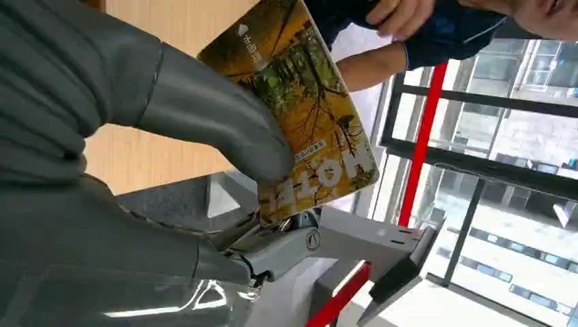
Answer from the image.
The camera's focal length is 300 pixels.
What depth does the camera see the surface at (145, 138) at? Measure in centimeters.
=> 35.2 centimeters
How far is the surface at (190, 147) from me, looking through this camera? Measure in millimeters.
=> 412 millimeters
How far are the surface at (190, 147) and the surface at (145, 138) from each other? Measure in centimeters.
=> 6.9 centimeters
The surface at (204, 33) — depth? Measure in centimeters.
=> 37.4 centimeters
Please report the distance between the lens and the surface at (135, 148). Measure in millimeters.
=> 345 millimeters
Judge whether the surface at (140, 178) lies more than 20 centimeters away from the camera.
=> yep
